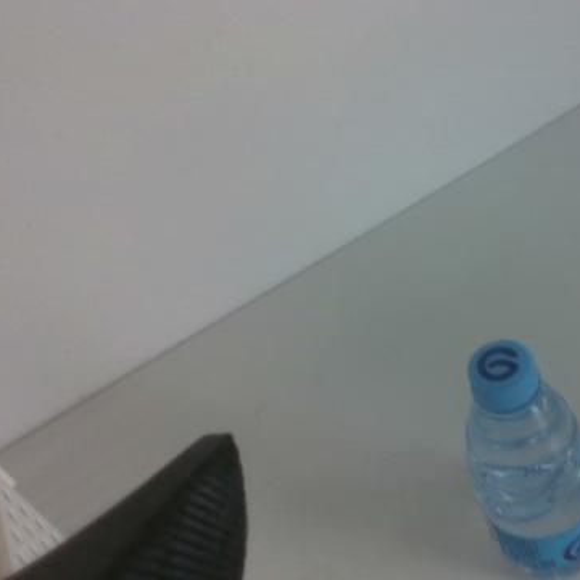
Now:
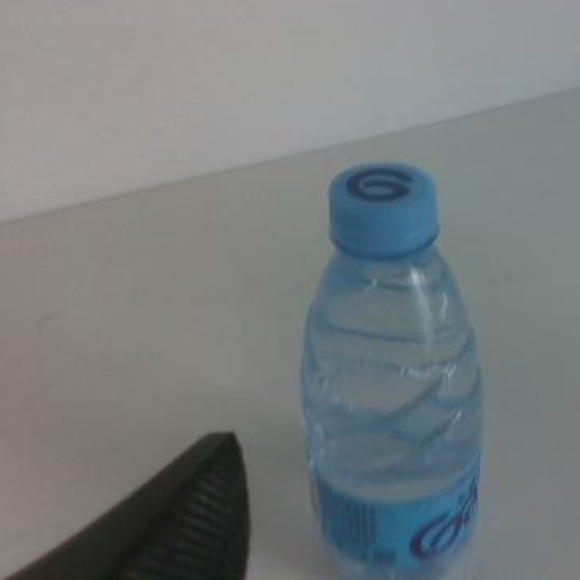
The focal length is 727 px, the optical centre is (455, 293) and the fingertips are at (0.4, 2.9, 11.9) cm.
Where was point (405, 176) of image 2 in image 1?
[512, 352]
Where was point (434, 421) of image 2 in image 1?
[565, 485]
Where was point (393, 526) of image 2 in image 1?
[550, 548]
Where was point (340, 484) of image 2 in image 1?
[511, 531]
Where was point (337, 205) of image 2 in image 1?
[475, 385]
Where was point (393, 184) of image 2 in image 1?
[507, 362]
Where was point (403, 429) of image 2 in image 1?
[545, 497]
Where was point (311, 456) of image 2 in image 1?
[487, 513]
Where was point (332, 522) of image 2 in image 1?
[509, 548]
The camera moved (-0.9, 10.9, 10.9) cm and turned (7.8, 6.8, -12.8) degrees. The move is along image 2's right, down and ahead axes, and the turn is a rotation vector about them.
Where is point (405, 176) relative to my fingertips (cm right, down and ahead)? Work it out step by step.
Match in image 1: (512, 352)
Lens distortion: small
With the camera's turn undone = (512, 352) rotated by (-7.8, -6.8, 12.8) degrees = (400, 454)
Parallax in y = 454 - 176 = 278 px
Pixels from centre = 454 - 293 = 161 px
Depth = (focal length × move down - pixels from centre × move ahead) / parallax = (727 × 10.9 - 161 × 10.9) / 278 = (7924.3 - 1754.9) / 278 = 6169.4 / 278 = 22.2 cm
Right of the camera = (x - centre x) × depth / focal length = (405 - 455) × 22.2 / 727 = -1.5 cm
Down from the camera = (y - centre y) × depth / focal length = (176 - 293) × 22.2 / 727 = -3.6 cm
Offset = (right, down, depth) - fingertips = (-1.5, -3.6, 22.2) - (0.4, 2.9, 11.9) = (-1.9, -6.5, 10.3) cm
Between the fingers? no
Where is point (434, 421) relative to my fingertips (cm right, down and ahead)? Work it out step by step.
Match in image 1: (565, 485)
Lens distortion: small
With the camera's turn undone = (565, 485) rotated by (-7.8, -6.8, 12.8) degrees = (423, 604)
Parallax in y = 604 - 421 = 183 px
Pixels from centre = 604 - 293 = 311 px
Depth = (focal length × move down - pixels from centre × move ahead) / parallax = (727 × 10.9 - 311 × 10.9) / 183 = (7924.3 - 3389.9) / 183 = 4534.4 / 183 = 24.8 cm
Right of the camera = (x - centre x) × depth / focal length = (434 - 455) × 24.8 / 727 = -0.7 cm
Down from the camera = (y - centre y) × depth / focal length = (421 - 293) × 24.8 / 727 = 4.4 cm
Offset = (right, down, depth) - fingertips = (-0.7, 4.4, 24.8) - (0.4, 2.9, 11.9) = (-1.1, 1.5, 12.9) cm
Between the fingers? no
